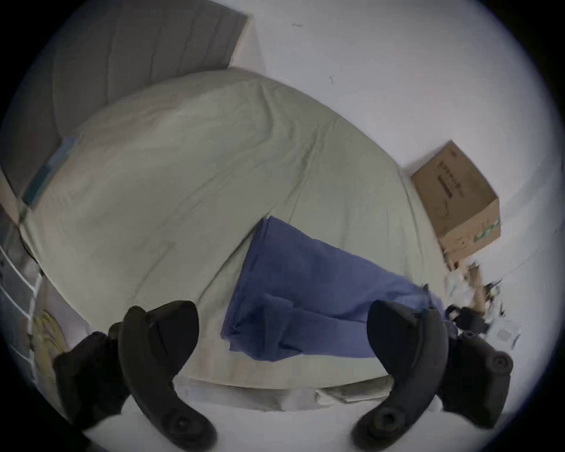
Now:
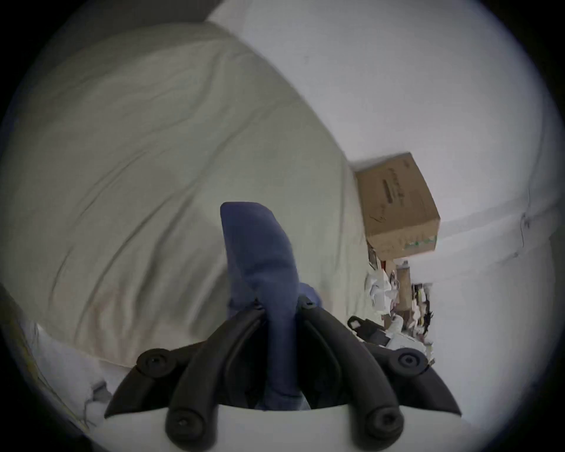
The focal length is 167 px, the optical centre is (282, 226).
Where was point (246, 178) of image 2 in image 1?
[332, 187]
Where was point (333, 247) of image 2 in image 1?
[413, 249]
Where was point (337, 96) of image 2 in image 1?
[372, 105]
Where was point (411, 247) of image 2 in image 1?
[479, 239]
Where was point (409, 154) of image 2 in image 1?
[451, 142]
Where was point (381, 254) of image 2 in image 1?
[453, 254]
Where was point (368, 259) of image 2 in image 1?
[444, 262]
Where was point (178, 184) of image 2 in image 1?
[280, 193]
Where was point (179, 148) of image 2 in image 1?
[271, 163]
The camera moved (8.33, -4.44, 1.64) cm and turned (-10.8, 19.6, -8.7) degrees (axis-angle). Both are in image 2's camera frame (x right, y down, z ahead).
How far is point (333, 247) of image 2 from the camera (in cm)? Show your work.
Match in image 1: (413, 249)
Lens distortion: too large to triangulate
Depth by eye ~ 63.6 cm
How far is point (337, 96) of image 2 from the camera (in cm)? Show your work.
Match in image 1: (372, 105)
Lens distortion: too large to triangulate
Depth by eye ~ 74.4 cm
